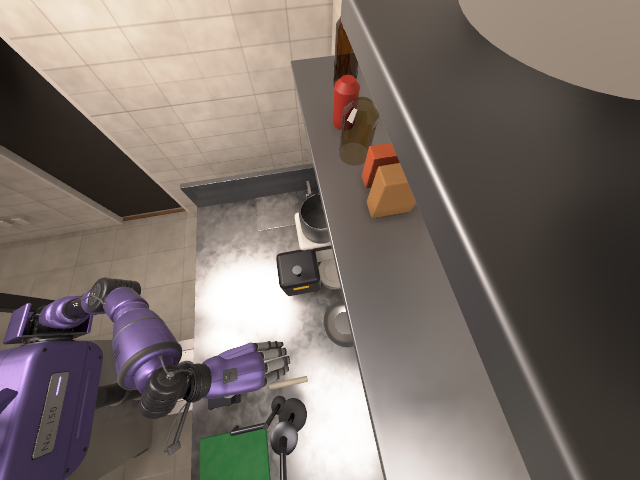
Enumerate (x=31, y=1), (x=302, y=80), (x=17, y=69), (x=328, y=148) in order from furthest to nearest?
(x=17, y=69) > (x=31, y=1) > (x=302, y=80) > (x=328, y=148)

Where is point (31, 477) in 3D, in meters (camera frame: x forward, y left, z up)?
(0.780, 0.977, -0.805)

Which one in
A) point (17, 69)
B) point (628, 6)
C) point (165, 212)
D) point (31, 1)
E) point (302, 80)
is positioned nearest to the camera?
point (628, 6)

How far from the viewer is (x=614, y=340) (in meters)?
0.090

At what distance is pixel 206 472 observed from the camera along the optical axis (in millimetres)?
1190

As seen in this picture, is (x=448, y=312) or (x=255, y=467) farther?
(x=255, y=467)

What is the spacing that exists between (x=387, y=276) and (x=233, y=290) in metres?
1.260

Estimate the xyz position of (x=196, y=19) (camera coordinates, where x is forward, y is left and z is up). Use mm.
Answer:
(1256, 674, 1204)

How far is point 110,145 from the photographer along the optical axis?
1.908 m

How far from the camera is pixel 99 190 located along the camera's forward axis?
233.0 cm

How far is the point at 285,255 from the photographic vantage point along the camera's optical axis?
1353 mm

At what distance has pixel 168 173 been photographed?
7.238 ft

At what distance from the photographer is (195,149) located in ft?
6.616

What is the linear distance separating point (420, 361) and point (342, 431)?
1.074 meters

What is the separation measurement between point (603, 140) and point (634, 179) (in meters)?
0.027

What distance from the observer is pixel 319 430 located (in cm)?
126.9

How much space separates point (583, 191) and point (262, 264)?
1.634m

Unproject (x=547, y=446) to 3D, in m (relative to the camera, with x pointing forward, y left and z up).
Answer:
(0.084, -0.083, -0.075)

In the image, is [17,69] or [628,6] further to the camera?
[17,69]

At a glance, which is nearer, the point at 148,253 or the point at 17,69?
the point at 17,69

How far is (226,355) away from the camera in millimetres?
692

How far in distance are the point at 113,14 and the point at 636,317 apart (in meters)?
2.001

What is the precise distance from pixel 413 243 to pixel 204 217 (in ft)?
5.410
